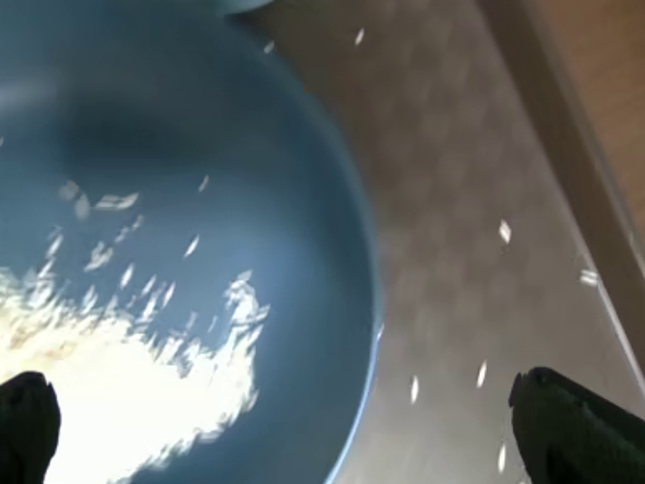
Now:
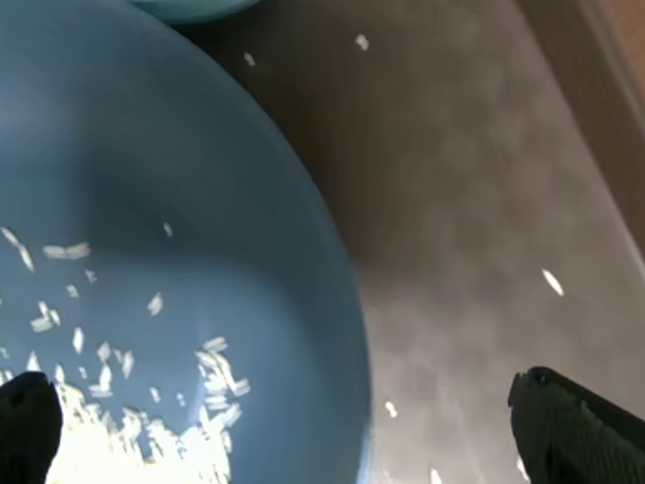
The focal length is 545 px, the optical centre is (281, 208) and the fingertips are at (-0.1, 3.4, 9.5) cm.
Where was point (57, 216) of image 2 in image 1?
[102, 170]
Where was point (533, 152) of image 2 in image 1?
[493, 130]
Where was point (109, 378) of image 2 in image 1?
[155, 304]
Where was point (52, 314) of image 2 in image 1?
[109, 252]
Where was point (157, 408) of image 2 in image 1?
[195, 329]
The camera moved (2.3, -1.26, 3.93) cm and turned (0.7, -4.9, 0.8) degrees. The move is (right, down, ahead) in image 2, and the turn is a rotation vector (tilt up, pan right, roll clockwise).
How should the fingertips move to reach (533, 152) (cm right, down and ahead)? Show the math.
Same point in image 1: (493, 130)
Lens distortion: small
Without the rotation = (493, 130) rotated by (-0.7, 4.9, -0.8) degrees = (547, 131)
Disparity in y = 131 - 152 = -21 px
Pixels from centre = 131 - 208 = -77 px
Depth = (focal length * move down - pixels from centre * move ahead) / disparity = (545 * (-1.26) - (-77) * 3.93) / (-21) = (-686.7 - (-302.61)) / (-21) = -384.09 / (-21) = 18.3 cm
Right of the camera = (x - centre x) * depth / focal length = (533 - 281) * 18.3 / 545 = 8.5 cm
Down from the camera = (y - centre y) * depth / focal length = (152 - 208) * 18.3 / 545 = -1.9 cm
Offset = (right, down, depth) - fingertips = (8.5, -1.9, 18.3) - (-0.1, 3.4, 9.5) = (8.6, -5.3, 8.8) cm
Between the fingers? no
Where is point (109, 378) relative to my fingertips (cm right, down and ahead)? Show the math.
Same point in image 1: (155, 304)
Lens distortion: small
Without the rotation = (155, 304) rotated by (-0.7, 4.9, -0.8) degrees = (204, 311)
Disparity in x = 204 - 109 = 95 px
Pixels from centre = 204 - 281 = -77 px
Depth = (focal length * move right - pixels from centre * move ahead) / disparity = (545 * 2.3 - (-77) * 3.93) / 95 = (1253.5 - (-302.61)) / 95 = 1556.11 / 95 = 16.4 cm
Right of the camera = (x - centre x) * depth / focal length = (109 - 281) * 16.4 / 545 = -5.2 cm
Down from the camera = (y - centre y) * depth / focal length = (378 - 208) * 16.4 / 545 = 5.1 cm
Offset = (right, down, depth) - fingertips = (-5.2, 5.1, 16.4) - (-0.1, 3.4, 9.5) = (-5.1, 1.7, 6.9) cm
Between the fingers? no
